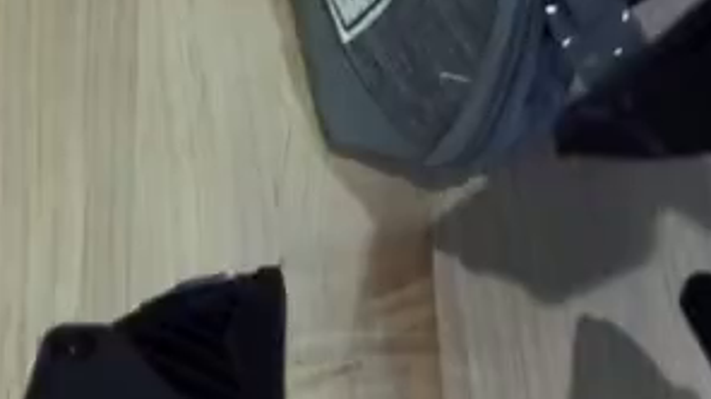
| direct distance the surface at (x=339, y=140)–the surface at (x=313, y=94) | 2.1 cm |
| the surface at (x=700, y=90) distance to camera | 15.5 cm |
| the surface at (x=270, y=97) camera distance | 27.9 cm |
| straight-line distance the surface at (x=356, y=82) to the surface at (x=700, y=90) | 11.8 cm |
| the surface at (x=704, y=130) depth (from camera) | 15.6 cm |
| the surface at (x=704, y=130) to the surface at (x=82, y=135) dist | 18.1 cm |
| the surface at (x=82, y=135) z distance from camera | 26.6 cm |
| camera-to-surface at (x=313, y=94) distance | 28.1 cm |
